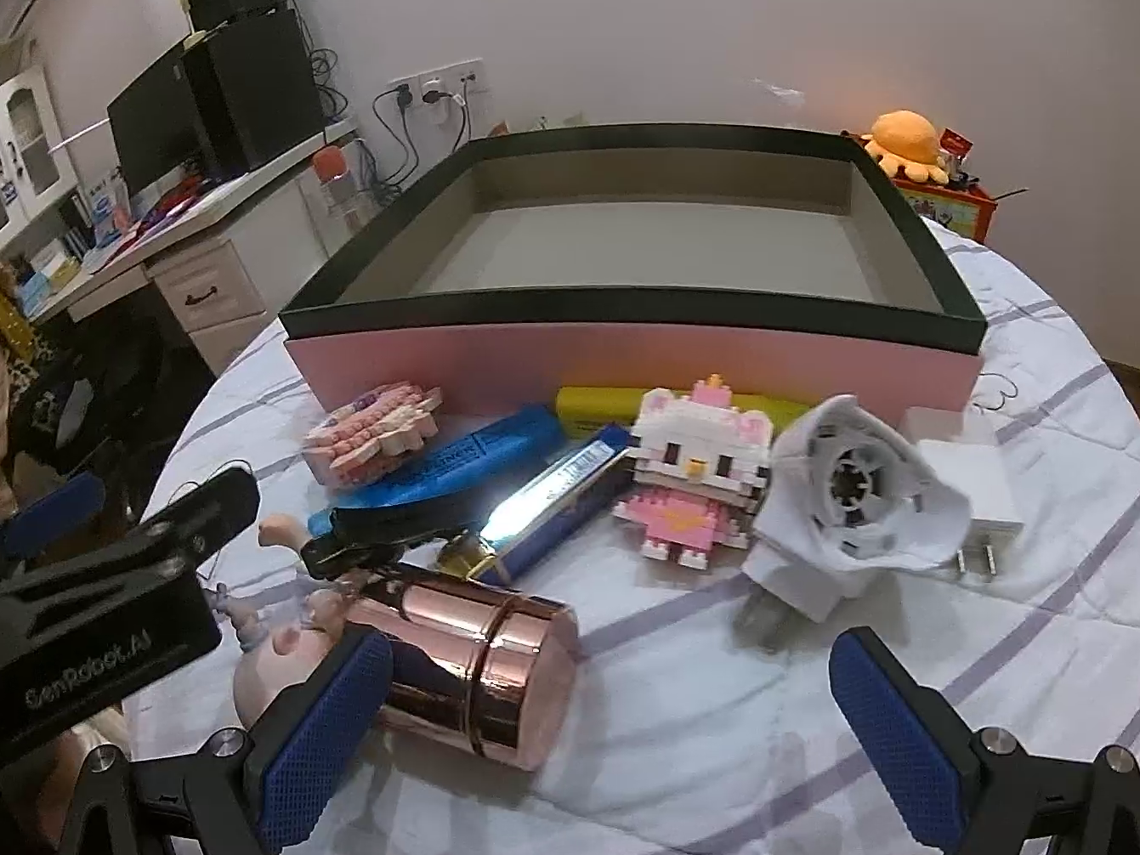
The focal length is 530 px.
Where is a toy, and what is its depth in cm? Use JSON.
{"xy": [704, 450], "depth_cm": 15.2}
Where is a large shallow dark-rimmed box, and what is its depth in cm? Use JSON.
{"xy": [643, 255], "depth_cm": 28.0}
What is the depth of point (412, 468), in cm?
18.3
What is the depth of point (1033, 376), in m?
0.195
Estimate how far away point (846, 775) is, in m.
0.113
